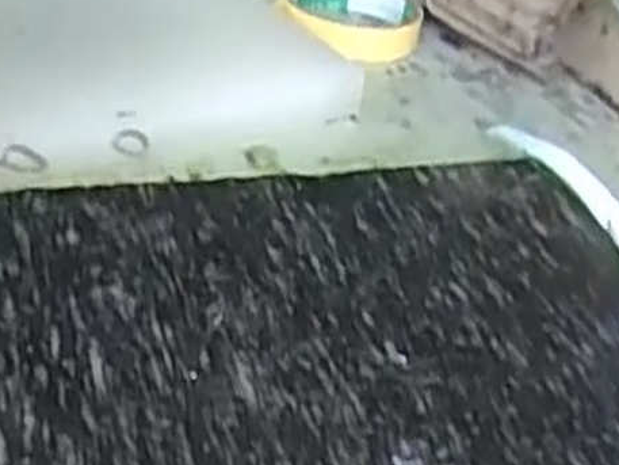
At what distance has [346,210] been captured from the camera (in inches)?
15.99

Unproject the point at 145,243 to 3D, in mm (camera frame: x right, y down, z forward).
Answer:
(-61, 4, 376)

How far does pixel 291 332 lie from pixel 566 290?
0.11 m

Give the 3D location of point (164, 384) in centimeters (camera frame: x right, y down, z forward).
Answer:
(-4.5, 4.7, 31.4)

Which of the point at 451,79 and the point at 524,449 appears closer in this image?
the point at 524,449

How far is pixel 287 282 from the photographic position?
366 mm

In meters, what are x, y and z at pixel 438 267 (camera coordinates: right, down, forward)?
(0.048, 0.013, 0.380)

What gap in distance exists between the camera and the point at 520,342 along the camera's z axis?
0.35 meters

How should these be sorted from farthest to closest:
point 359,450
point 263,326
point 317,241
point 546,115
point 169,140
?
point 546,115, point 169,140, point 317,241, point 263,326, point 359,450

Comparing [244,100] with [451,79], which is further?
[451,79]

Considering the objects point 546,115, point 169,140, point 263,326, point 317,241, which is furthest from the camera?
point 546,115

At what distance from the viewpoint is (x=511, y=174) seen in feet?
1.45

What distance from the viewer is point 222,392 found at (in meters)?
0.31

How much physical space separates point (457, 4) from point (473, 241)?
0.740 ft

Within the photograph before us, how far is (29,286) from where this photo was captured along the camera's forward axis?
1.132 feet

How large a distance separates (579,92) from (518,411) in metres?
0.29

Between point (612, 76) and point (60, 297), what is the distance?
1.205 feet

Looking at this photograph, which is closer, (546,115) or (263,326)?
(263,326)

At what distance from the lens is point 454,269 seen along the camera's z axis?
38.1cm

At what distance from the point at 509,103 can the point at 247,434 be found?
0.31 metres

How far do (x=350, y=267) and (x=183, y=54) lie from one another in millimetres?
209

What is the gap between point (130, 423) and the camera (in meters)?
0.30

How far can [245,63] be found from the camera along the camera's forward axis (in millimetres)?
529
